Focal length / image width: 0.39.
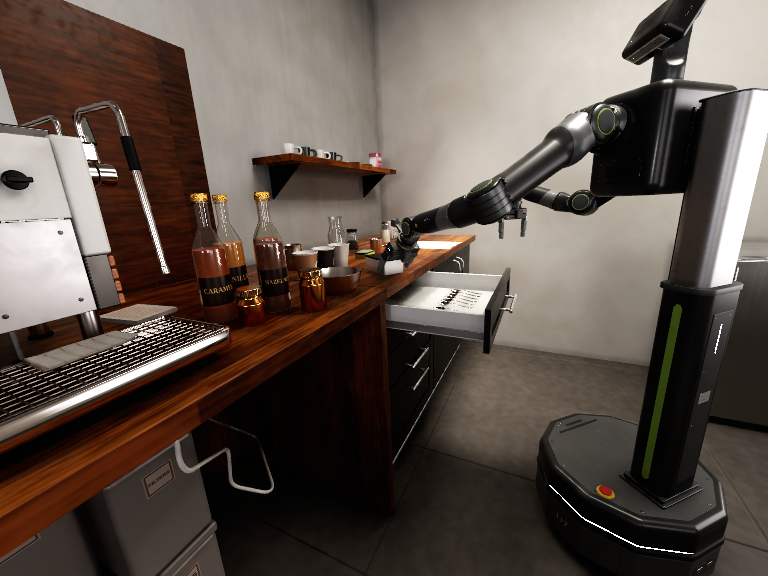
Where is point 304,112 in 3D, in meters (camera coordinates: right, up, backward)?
(-0.449, 0.990, -1.807)

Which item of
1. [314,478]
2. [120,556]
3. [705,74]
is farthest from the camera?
[705,74]

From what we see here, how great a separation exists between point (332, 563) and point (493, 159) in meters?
2.39

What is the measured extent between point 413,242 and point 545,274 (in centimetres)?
165.0

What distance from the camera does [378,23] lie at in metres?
2.38

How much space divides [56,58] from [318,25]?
4.638 ft

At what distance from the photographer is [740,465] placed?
1.38 metres

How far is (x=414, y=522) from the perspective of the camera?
120.0 cm

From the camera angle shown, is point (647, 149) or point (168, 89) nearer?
point (647, 149)

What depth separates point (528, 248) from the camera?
7.624 feet

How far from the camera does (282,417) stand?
53.39 inches

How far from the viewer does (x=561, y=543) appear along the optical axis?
1104mm

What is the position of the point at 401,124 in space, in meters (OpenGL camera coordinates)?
(0.136, 1.273, -2.493)

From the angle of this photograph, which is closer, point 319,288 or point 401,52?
point 319,288

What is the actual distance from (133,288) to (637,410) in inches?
95.90

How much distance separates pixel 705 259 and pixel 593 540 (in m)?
0.89

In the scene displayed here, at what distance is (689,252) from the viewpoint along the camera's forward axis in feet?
2.67

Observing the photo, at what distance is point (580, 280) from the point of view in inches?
87.85

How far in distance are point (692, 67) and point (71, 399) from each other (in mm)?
2798

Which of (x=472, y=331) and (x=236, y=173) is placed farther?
(x=236, y=173)

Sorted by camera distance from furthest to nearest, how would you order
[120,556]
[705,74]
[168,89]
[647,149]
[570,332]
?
[570,332], [705,74], [168,89], [647,149], [120,556]

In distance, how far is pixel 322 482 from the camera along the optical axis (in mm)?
1350

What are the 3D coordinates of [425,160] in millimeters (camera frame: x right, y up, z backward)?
(322, 989, -2483)
